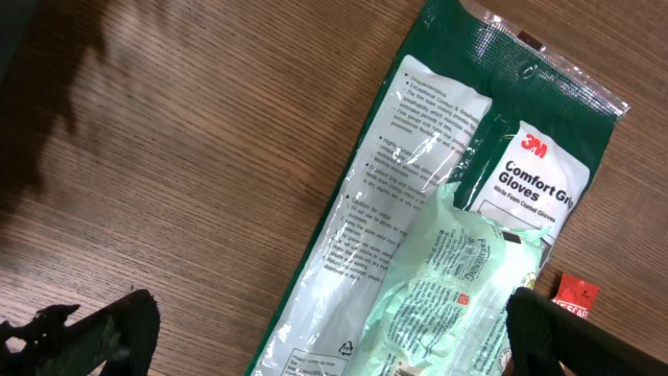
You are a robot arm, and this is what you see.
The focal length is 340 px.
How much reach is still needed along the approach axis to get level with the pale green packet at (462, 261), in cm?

Approx. 5.1 cm.

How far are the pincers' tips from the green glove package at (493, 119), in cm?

Roughly 13.9 cm.

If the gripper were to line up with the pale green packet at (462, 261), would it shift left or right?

It's right for the pale green packet at (462, 261).

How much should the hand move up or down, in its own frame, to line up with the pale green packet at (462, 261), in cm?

It's 2.3 cm down.

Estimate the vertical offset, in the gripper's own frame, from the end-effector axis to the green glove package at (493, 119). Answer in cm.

Go 2.6 cm up.

